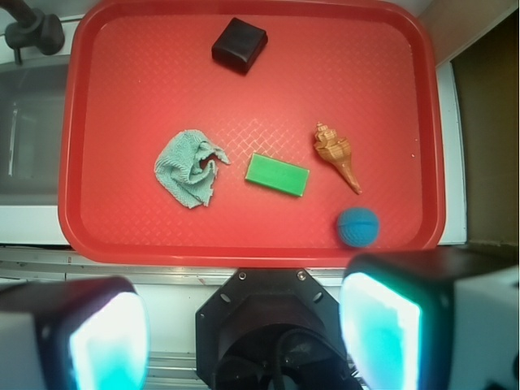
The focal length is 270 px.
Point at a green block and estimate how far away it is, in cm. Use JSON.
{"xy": [277, 174], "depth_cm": 27.3}
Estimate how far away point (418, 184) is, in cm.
29.1
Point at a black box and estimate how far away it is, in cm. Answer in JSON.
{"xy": [240, 43], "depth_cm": 27.5}
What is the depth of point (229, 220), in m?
0.285
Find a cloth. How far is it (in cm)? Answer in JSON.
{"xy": [189, 167], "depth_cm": 25.6}
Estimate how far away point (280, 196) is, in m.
0.287
